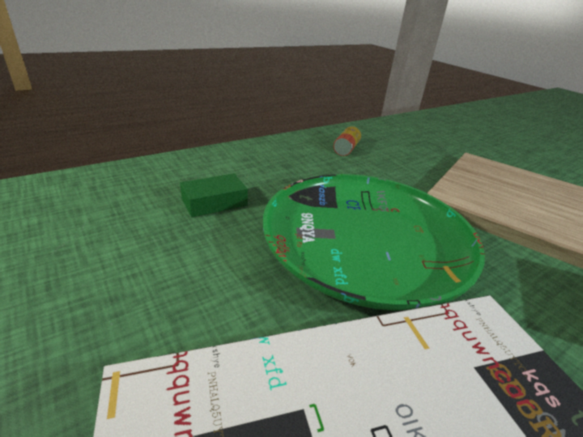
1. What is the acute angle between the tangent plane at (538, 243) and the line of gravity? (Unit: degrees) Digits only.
0
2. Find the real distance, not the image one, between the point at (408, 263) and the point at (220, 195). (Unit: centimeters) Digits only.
18.2
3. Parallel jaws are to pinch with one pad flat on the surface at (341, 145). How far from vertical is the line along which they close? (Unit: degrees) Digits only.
90
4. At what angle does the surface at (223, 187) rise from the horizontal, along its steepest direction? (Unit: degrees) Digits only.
0
